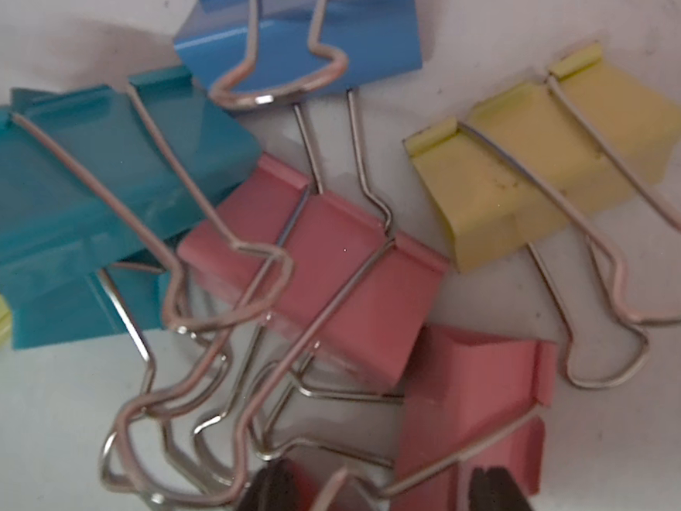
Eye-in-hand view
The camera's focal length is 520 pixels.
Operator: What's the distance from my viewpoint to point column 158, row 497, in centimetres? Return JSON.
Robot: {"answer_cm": 13.9}
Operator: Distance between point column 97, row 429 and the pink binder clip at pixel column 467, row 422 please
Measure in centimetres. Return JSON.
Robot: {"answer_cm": 9.2}
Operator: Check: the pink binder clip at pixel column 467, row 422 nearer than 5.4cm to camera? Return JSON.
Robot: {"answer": false}
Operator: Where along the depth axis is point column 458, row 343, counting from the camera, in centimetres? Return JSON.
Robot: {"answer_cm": 10.6}
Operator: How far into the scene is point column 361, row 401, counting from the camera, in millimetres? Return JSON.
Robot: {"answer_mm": 131}
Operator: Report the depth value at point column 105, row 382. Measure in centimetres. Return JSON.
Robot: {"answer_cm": 14.0}
